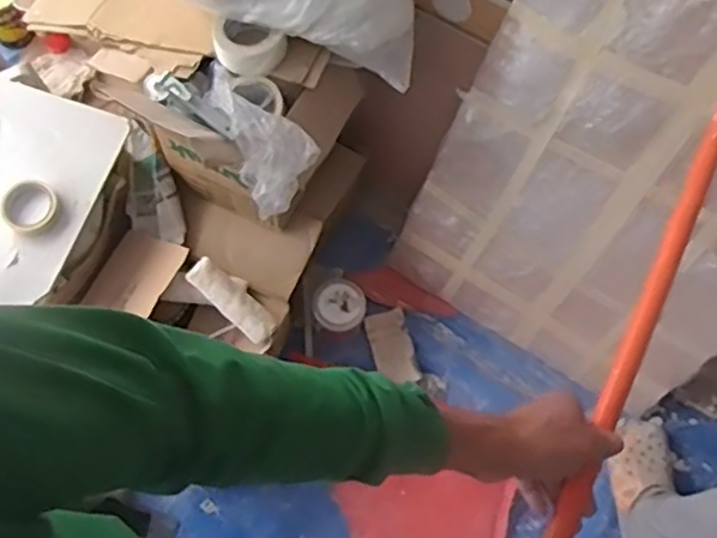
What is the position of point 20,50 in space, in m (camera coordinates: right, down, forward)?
(-0.821, -0.530, 1.724)

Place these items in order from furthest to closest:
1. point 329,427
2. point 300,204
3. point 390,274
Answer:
point 390,274 > point 300,204 > point 329,427

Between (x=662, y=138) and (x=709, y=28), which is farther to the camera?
(x=662, y=138)

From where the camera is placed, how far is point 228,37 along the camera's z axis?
112.7 cm

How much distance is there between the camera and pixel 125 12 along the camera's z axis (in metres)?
1.264

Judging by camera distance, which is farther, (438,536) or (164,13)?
(438,536)

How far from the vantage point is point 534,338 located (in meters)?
1.554

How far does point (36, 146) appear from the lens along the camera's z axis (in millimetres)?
1308

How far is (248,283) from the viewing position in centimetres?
140.6

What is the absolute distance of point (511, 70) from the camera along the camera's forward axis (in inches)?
46.42

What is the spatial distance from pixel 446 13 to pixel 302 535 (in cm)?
101.5

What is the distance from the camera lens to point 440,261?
1.537 m

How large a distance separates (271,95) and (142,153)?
45.6cm

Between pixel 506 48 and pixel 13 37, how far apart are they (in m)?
1.242

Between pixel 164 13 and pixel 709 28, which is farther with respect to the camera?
pixel 164 13

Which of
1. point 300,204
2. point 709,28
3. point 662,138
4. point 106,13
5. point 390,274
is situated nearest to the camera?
point 709,28

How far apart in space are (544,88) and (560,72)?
3.6 centimetres

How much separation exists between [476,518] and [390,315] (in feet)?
1.405

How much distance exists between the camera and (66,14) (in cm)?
137.4

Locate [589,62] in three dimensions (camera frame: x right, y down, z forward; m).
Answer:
(0.341, -0.306, 1.101)

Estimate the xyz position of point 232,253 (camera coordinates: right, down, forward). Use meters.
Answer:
(-0.245, -0.030, 1.411)

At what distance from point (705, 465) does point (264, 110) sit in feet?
3.713

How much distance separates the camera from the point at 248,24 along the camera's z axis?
3.705 ft
